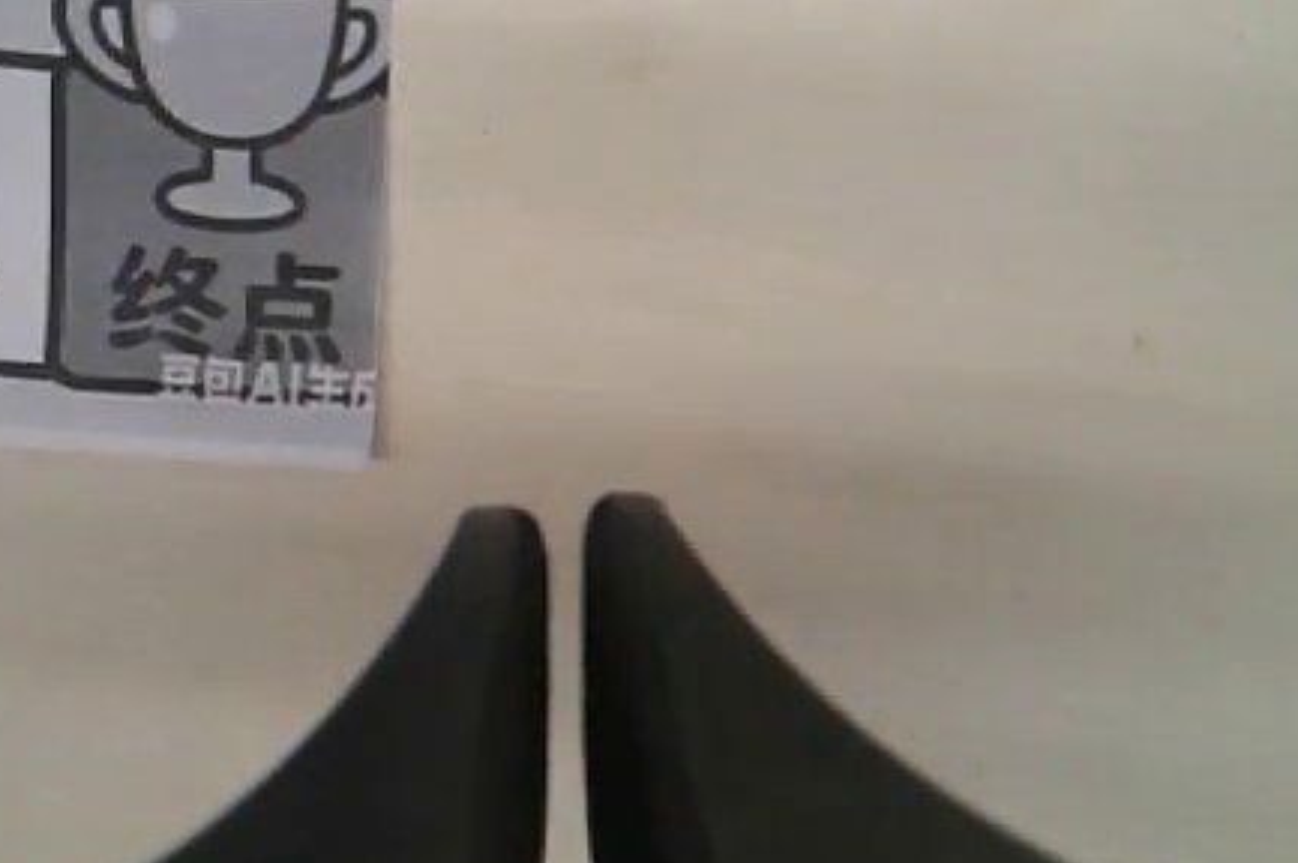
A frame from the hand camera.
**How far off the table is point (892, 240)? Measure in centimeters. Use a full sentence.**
Measured up from the table, point (892, 240) is at 0.0 centimeters.

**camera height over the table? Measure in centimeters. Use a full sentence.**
The lens's height over the table is 21.2 centimeters.

